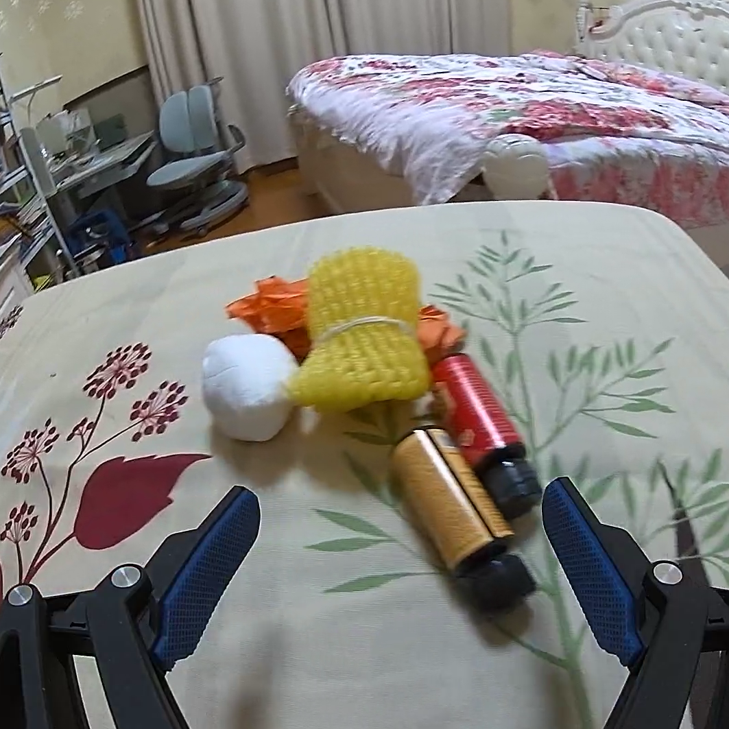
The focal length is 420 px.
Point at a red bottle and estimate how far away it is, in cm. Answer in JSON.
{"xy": [475, 420], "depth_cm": 15.5}
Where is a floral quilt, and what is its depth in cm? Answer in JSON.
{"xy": [631, 135], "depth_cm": 59.4}
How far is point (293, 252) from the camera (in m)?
0.310
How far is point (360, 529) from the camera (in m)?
0.150
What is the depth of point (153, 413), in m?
0.206
